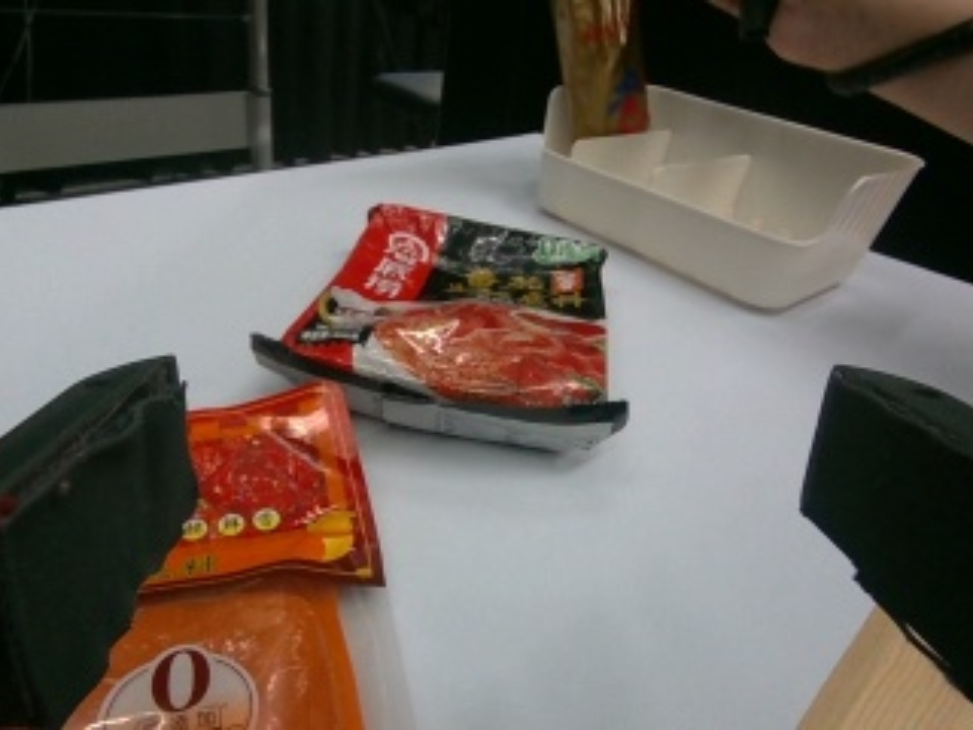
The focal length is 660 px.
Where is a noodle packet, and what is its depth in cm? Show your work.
Pixel: (612, 71)
Endpoints: (564, 70), (643, 61)
Size in pixels = √((643 - 564)² + (70 - 61)²) = 80 px
True size ≈ 6.1 cm
Distance from the camera = focal length × true size / size in pixels = 660 × 6.1 / 80 = 50.3 cm
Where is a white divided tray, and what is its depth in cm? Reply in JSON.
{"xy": [749, 199], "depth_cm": 52.1}
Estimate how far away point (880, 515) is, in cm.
7.7
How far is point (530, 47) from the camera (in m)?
1.34
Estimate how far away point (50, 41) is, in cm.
168.6
